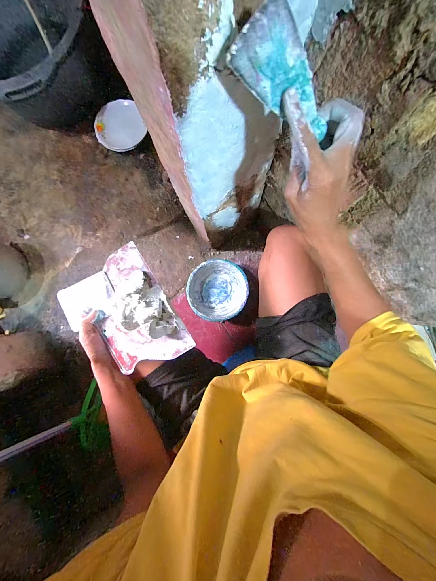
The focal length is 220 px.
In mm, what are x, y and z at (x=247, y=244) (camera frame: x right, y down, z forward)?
(107, -164, 796)

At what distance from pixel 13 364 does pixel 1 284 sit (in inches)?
16.90

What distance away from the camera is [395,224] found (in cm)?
37.1

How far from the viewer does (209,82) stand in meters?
0.212

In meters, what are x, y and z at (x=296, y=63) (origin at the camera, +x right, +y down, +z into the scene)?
(0.065, -0.188, 0.184)

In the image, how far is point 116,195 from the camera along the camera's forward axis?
93.2 centimetres

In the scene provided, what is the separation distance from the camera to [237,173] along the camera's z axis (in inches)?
16.59

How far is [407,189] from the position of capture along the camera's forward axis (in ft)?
1.042

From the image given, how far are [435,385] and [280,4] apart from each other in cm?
35.8

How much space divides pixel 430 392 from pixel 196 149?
390mm

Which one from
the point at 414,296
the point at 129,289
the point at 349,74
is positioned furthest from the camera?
the point at 414,296

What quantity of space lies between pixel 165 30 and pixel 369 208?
1.268 ft

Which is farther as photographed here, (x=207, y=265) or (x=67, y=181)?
(x=67, y=181)

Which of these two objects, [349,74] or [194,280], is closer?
[349,74]

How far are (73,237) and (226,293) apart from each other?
662 mm

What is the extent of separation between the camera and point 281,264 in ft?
1.689

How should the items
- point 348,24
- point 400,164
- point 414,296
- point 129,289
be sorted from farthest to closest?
point 414,296 > point 129,289 > point 400,164 > point 348,24

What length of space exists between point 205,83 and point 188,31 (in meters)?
0.045

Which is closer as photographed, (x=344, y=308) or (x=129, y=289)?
(x=344, y=308)

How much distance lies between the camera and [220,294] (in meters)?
0.801

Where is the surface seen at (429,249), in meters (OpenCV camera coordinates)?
(0.329, -0.064, 0.347)

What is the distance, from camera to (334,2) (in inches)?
8.12

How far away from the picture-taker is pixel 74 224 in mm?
910
